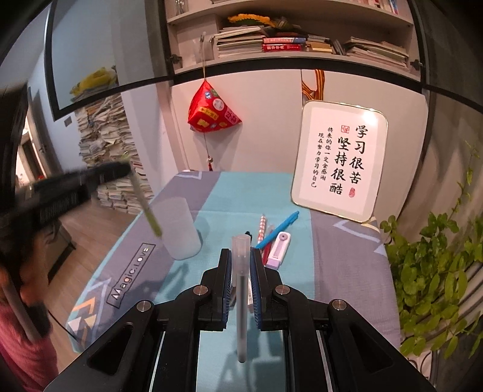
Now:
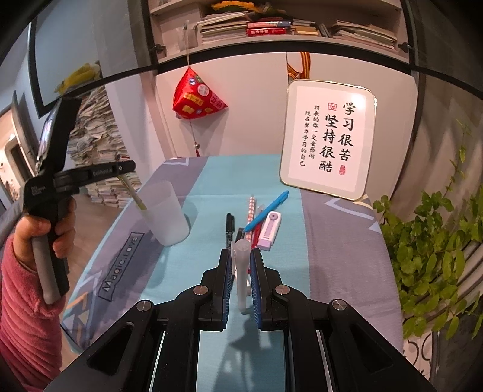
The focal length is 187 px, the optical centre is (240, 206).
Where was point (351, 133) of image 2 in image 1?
[362, 156]
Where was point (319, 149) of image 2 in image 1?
[331, 171]
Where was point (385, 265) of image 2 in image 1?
[388, 287]
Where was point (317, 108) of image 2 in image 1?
[330, 130]
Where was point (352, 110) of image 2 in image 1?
[364, 133]
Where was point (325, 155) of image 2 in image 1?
[336, 178]
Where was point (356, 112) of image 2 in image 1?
[367, 135]
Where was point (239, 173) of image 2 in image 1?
[251, 191]
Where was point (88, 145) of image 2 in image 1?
[101, 149]
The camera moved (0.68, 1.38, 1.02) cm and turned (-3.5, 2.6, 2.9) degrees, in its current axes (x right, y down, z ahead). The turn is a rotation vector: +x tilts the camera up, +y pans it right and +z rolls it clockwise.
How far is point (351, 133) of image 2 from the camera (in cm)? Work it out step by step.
Match in image 1: (362, 156)
Lens distortion: too large to triangulate
Depth by eye ≈ 30.1 cm
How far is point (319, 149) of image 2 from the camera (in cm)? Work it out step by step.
Match in image 1: (331, 171)
Lens distortion: too large to triangulate
Depth by eye ≈ 34.4 cm
